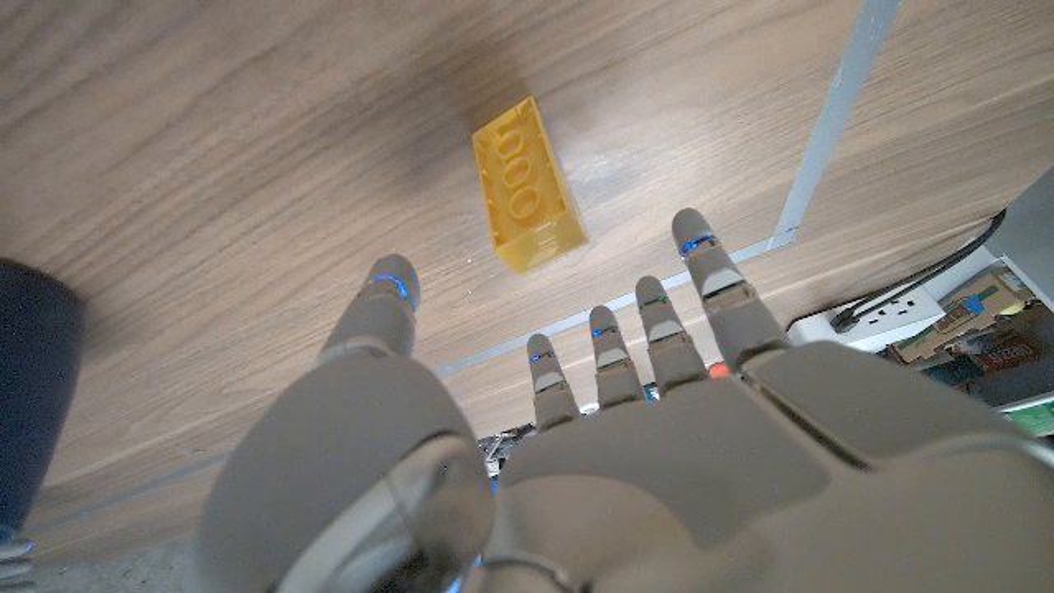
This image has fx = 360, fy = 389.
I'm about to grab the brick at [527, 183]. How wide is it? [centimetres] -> 3.3 cm
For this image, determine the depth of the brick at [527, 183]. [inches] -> 5.7 in
